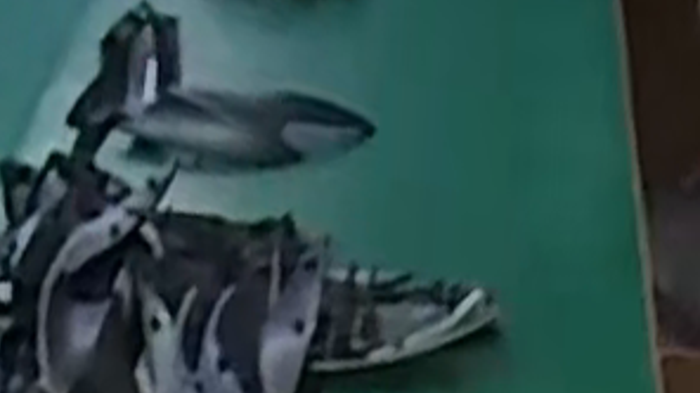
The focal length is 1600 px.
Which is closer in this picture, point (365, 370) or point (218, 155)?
point (365, 370)

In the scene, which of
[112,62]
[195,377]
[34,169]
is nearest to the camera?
[195,377]

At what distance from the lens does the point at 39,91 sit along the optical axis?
0.67 meters

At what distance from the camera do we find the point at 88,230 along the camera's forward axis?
56.6 centimetres

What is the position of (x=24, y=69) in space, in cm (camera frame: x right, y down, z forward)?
(-14.1, -5.5, 68.7)

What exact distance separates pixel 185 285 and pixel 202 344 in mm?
40

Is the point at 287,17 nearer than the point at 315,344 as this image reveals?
No

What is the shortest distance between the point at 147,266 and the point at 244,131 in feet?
0.30

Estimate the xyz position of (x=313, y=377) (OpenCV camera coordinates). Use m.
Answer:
(-0.012, 0.059, 0.517)

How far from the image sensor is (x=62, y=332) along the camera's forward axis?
0.51 meters

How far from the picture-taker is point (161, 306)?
52.9 cm

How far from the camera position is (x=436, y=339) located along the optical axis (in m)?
0.52

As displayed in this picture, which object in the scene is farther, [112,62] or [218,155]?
[112,62]

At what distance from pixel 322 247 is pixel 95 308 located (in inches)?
3.34

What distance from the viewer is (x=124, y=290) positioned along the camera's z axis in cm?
53.9

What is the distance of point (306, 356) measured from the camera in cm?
52.6

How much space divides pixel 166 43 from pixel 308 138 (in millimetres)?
91

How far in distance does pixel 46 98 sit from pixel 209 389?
0.21m

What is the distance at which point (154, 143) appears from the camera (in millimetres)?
629

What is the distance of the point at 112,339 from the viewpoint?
51.3cm

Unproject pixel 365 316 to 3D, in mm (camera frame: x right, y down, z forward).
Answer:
(5, 40, 537)

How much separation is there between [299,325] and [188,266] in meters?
0.05

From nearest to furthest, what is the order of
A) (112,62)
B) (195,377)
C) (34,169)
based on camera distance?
(195,377), (34,169), (112,62)
